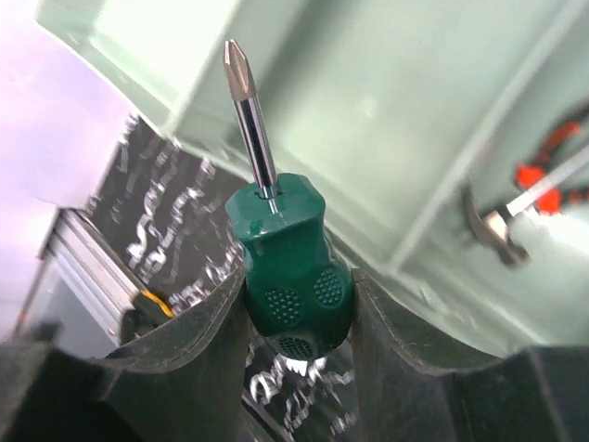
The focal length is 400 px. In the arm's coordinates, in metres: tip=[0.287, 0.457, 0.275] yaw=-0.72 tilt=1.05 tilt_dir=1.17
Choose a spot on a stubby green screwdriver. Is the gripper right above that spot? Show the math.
Stubby green screwdriver: pixel (290, 266)
Spot straight below the gripper: (426, 263)
Offset right in the picture ≈ 0.022 m (measured in the arm's xy plane; from this camera angle, the point appears left of the landing spot)
Offset up in the picture ≈ 0.002 m
Picture right, in the arm's axes = (cos(yaw), sin(yaw)) = (cos(-0.72), sin(-0.72)) = (0.752, -0.659)
Picture up, in the arm's axes = (-sin(yaw), cos(yaw)) = (0.659, 0.752)
Move = offset right · picture right + offset up · picture up = 0.022 · (0.752, -0.659) + 0.002 · (0.659, 0.752) = (0.018, -0.013) m
Target = tip + move = (0.287, 0.457) + (0.018, -0.013) = (0.305, 0.444) m
Distance to move = √(0.018² + (-0.013)²) = 0.022 m
Lined up (within 0.02 m)? 0.022 ≥ 0.02, so no
